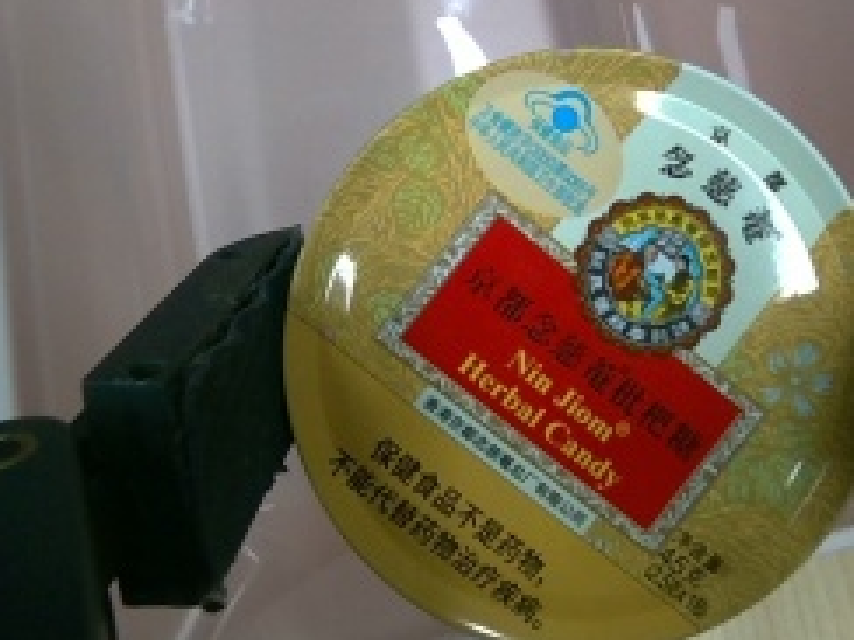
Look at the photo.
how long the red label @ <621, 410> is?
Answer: 3.3 cm
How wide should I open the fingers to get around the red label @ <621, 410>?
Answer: 1.3 cm
